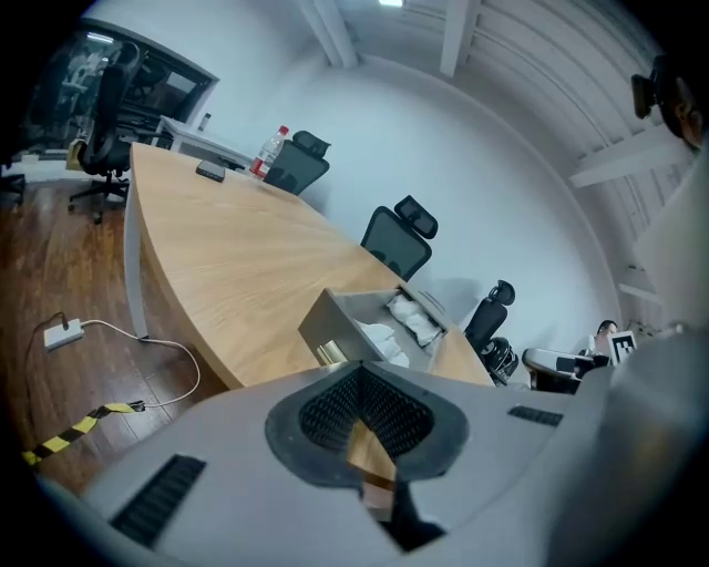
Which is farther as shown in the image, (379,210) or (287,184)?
(287,184)

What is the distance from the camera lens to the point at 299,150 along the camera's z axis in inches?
44.13

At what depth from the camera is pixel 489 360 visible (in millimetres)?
1060

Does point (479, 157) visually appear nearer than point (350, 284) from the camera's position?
No

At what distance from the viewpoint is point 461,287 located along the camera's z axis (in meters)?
1.48

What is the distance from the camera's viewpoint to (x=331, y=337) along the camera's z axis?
13.3 centimetres

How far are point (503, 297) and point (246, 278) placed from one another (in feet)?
5.11

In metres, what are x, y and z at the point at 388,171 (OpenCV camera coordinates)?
(0.300, -1.048, 1.411)

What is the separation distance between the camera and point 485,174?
1.19m

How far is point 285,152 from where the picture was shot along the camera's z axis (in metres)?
1.12

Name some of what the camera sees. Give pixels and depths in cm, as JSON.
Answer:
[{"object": "drawer", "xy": [343, 327], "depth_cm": 12.7}]

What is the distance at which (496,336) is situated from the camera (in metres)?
1.46

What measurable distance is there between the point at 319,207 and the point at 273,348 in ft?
5.71

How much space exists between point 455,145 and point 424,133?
0.32 meters

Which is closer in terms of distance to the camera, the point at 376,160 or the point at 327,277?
the point at 327,277

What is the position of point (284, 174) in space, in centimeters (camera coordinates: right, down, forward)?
(-58.5, -86.3, 115.7)

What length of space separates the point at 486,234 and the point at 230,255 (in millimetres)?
1845

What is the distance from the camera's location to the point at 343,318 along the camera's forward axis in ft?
0.42
